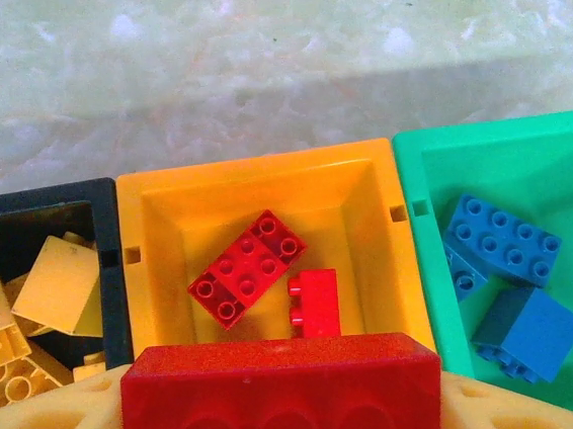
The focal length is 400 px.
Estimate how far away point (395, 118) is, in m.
0.26
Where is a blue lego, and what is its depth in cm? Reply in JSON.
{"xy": [527, 333], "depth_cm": 20.6}
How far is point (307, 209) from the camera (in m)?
0.24
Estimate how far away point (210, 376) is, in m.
0.07
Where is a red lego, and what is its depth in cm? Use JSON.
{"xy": [329, 410], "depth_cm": 7.1}
